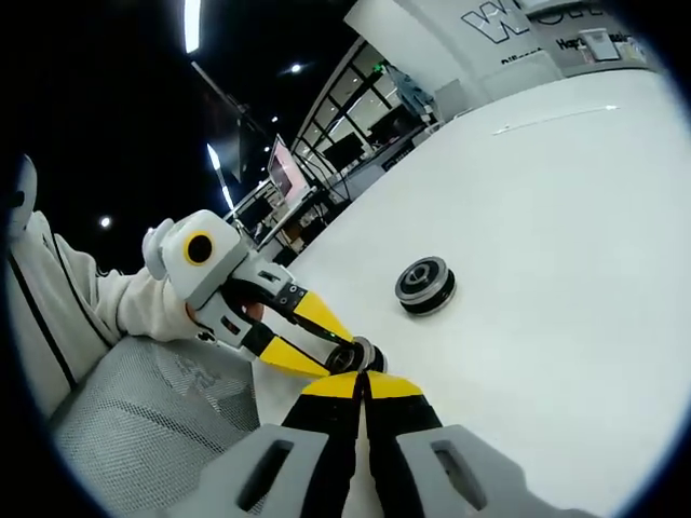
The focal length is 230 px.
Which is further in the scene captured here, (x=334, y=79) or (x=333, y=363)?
(x=334, y=79)

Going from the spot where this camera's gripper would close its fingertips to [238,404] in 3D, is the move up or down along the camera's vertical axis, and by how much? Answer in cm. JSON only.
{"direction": "down", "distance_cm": 10.4}

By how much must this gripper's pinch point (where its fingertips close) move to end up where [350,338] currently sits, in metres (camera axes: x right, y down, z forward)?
(-0.008, -0.014, 0.018)

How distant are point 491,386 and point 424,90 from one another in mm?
2695

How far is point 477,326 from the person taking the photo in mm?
112

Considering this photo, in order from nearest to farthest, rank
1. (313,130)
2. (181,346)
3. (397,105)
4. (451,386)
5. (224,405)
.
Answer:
(451,386) → (224,405) → (181,346) → (397,105) → (313,130)

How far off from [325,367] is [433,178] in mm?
352

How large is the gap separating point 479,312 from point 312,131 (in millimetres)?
5708

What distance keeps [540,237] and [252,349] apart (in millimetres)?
213

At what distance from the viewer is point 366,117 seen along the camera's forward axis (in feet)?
11.679

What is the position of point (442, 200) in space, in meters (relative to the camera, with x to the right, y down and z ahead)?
(0.110, -0.084, 0.273)

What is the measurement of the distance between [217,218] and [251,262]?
0.051 meters

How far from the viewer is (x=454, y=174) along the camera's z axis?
31.5cm

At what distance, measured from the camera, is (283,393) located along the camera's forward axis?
0.184 m

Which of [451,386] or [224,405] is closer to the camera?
[451,386]

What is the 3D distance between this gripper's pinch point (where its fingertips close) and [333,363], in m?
0.026

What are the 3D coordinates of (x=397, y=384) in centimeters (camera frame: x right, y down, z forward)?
(1.8, 5.4, 9.1)

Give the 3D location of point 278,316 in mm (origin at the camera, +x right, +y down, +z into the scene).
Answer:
(-133, 88, 363)

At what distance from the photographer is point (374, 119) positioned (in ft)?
11.465

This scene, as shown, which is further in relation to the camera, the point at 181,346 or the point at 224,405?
the point at 181,346

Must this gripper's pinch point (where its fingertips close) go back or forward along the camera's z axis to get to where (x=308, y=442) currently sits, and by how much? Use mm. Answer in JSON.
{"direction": "back", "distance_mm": 78}

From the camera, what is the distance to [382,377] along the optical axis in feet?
0.338

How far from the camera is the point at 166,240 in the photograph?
140mm

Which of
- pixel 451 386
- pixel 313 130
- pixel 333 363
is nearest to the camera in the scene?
pixel 451 386

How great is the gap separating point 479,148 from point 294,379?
44.3cm

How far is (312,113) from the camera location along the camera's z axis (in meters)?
4.053

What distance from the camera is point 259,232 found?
3.884 meters
